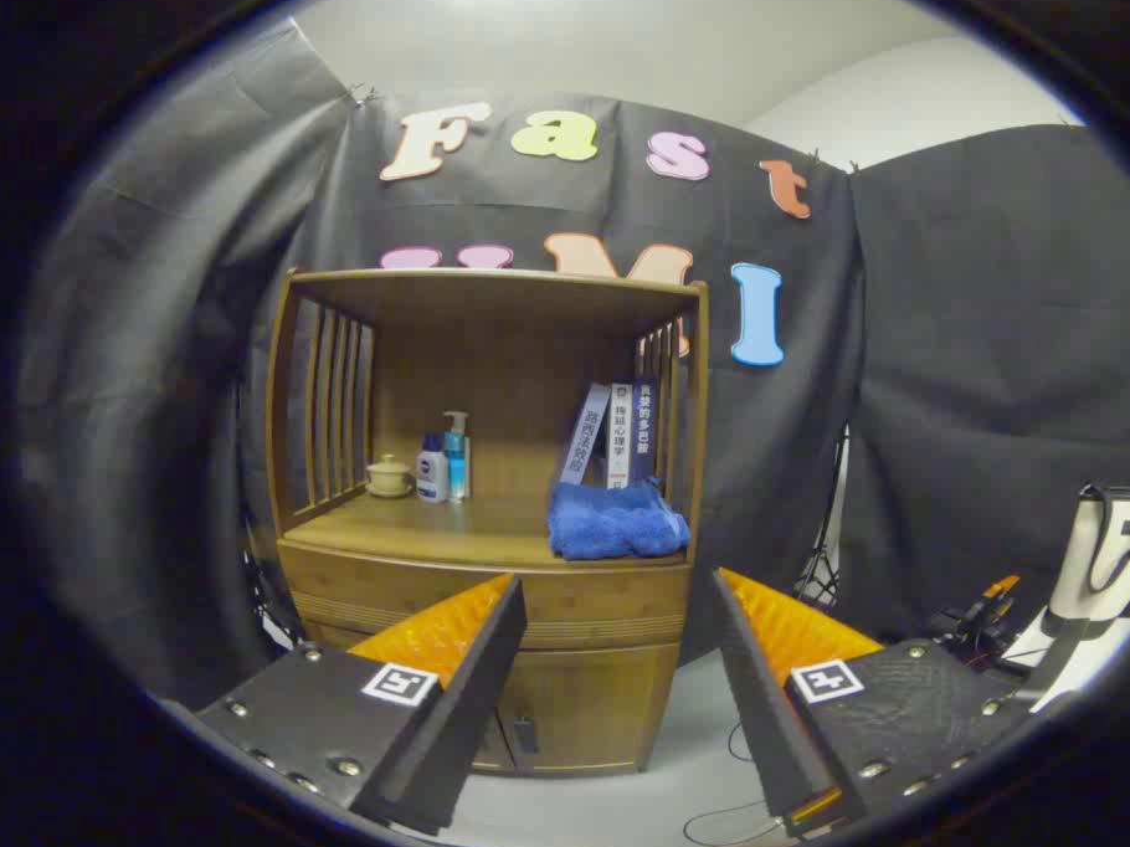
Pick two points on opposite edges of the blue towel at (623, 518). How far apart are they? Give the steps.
Real size ≈ 16.4 cm
Edges: (548, 521), (682, 517)
Apparent size = √((682 - 548)² + (521 - 517)²) = 134 px
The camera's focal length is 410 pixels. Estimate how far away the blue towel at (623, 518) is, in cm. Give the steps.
Depth = focal length × real size / apparent size = 410 × 16.4 / 134 = 50.2 cm
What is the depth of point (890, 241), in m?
0.92
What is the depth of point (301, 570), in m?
0.37
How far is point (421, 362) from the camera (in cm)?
74.3
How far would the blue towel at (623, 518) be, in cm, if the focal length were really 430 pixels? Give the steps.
Depth = focal length × real size / apparent size = 430 × 16.4 / 134 = 52.6 cm
